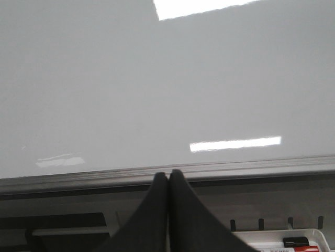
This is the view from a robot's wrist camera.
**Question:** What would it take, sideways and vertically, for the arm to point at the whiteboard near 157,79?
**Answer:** left: 1.4 cm; up: 0.3 cm

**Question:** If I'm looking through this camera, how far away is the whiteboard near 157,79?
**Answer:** 33.7 cm

